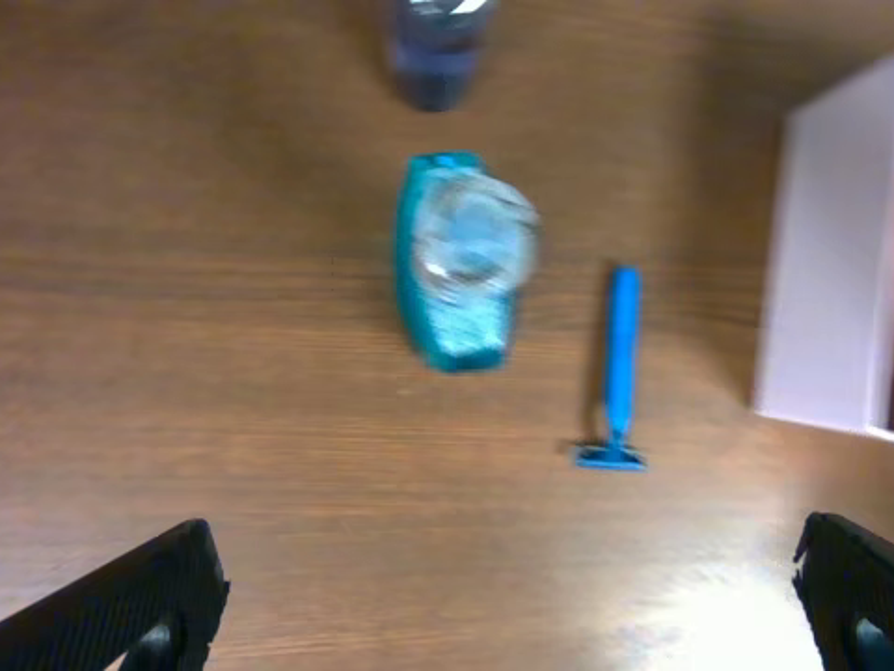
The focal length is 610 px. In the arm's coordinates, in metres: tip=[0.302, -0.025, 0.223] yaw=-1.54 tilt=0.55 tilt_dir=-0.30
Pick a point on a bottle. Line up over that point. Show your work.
Bottle: pixel (427, 68)
Going straight down, the gripper lands at: (428, 423)
Gap right in the picture ≈ -0.008 m
Gap up in the picture ≈ 0.169 m
Picture right, in the arm's axes = (cos(yaw), sin(yaw)) = (cos(-1.54), sin(-1.54)) = (0.031, -1.000)
Picture up, in the arm's axes = (-sin(yaw), cos(yaw)) = (1.000, 0.031)
Move = gap right * picture right + gap up * picture up = -0.008 * (0.031, -1.000) + 0.169 * (1.000, 0.031) = (0.169, 0.013) m
New position = tip + move = (0.302, -0.025) + (0.169, 0.013) = (0.471, -0.012) m
Distance to move = sqrt(0.169^2 + 0.013^2) = 0.169 m
Lined up before the move (within 0.02 m)? 0.169 >= 0.02, so no
